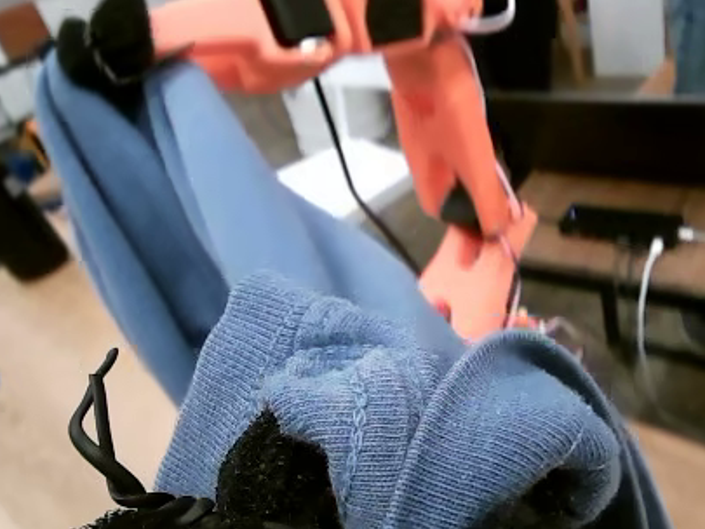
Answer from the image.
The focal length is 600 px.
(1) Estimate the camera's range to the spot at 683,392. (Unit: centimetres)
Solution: approx. 124.1 cm
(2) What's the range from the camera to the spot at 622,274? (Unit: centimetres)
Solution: approx. 67.4 cm
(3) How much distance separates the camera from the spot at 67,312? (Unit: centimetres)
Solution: approx. 81.0 cm
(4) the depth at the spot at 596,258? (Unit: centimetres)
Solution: approx. 70.8 cm
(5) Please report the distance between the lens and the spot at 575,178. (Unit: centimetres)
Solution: approx. 85.4 cm
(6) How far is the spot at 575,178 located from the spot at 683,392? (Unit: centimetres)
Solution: approx. 67.2 cm
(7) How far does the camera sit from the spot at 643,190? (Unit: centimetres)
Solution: approx. 78.4 cm
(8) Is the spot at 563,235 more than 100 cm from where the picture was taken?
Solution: no
